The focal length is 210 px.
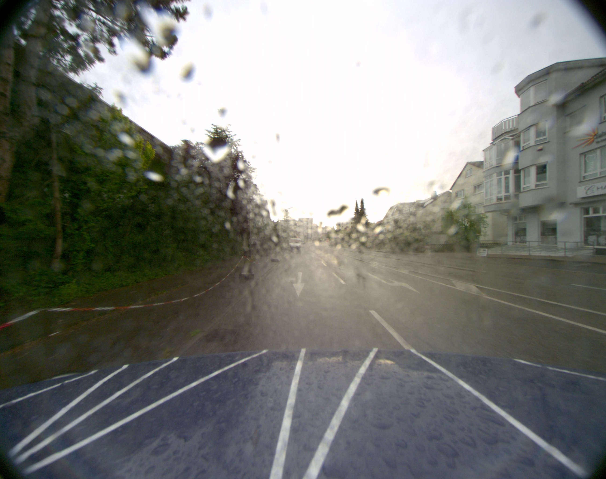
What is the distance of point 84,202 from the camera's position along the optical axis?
21.6 ft

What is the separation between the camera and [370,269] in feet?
39.7

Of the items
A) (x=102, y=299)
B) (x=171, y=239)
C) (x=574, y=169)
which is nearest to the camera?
(x=102, y=299)

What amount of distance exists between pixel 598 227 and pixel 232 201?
24.6 m

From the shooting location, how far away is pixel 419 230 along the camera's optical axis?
110ft

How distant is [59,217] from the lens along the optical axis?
5814mm

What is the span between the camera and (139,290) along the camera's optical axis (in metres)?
7.15

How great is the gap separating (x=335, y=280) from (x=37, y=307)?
27.8 feet

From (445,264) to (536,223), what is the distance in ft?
28.9

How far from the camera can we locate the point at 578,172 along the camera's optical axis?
1305 centimetres

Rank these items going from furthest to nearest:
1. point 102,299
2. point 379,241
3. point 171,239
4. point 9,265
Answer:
1. point 379,241
2. point 171,239
3. point 102,299
4. point 9,265

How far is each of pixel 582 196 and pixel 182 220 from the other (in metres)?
22.0

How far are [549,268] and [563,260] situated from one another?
248 cm

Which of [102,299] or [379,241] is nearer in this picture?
[102,299]

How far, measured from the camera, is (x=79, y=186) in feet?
20.5

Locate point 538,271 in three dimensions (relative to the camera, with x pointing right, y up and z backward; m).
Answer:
(11.13, -1.41, -10.11)

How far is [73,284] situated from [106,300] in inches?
59.3

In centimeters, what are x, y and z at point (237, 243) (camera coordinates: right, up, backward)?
(-583, -14, -1857)

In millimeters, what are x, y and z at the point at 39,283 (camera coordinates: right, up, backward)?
(-6505, -1016, -5221)

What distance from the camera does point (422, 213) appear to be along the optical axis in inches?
1647

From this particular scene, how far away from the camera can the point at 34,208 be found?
5.02 meters

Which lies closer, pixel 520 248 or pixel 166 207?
pixel 166 207
